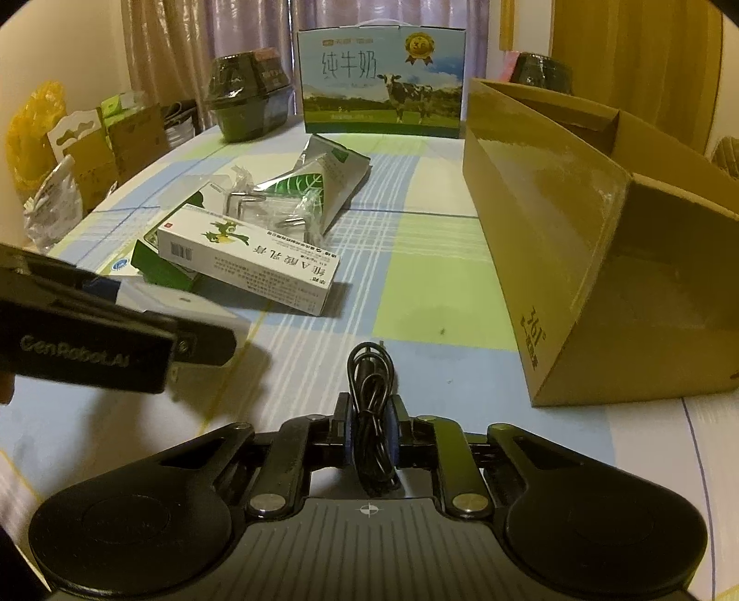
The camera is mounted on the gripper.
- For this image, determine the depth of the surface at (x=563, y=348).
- 13.7 cm
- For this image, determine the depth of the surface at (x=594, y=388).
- 15.4 cm
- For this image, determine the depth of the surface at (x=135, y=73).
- 119.7 cm
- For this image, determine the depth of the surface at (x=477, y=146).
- 30.2 cm
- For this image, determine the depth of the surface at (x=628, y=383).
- 14.9 cm
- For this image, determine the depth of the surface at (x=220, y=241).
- 20.5 cm
